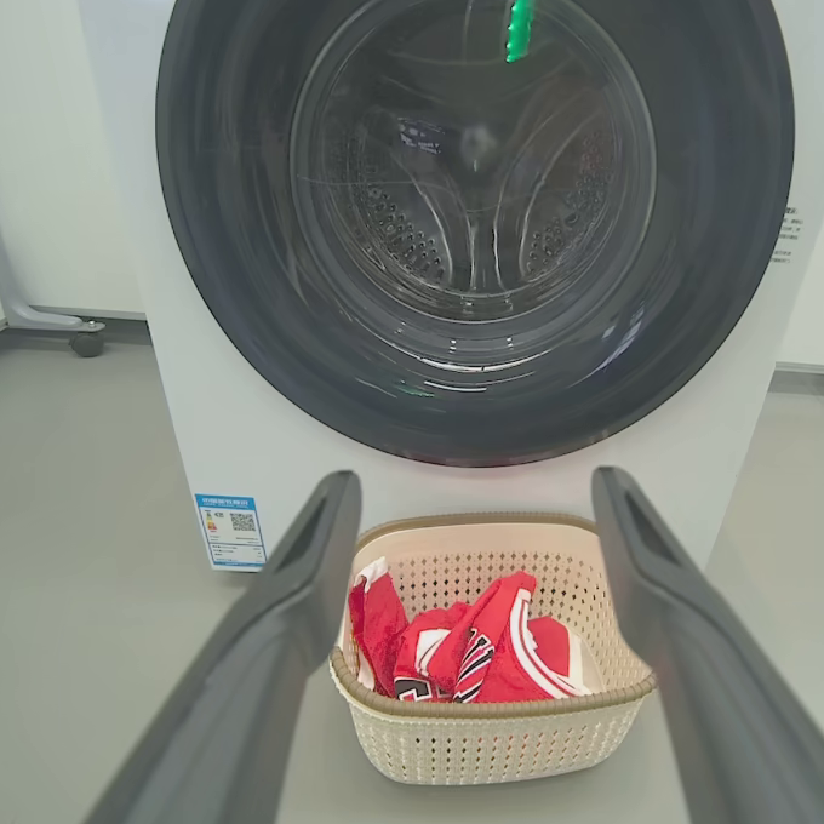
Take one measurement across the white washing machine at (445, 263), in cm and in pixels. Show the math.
True span ≈ 60.3 cm
Edge pixels: (137, 263), (804, 263)
Span in pixels = 804 - 137 = 667 px
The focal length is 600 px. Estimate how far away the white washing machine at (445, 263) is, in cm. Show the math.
Distance = focal length × true span / span in pixels = 600 × 60.3 / 667 = 54.2 cm
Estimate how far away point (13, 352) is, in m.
1.091
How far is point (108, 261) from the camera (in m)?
1.098
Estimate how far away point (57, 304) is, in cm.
114.3
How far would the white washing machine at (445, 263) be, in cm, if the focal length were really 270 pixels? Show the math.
Distance = focal length × true span / span in pixels = 270 × 60.3 / 667 = 24.4 cm
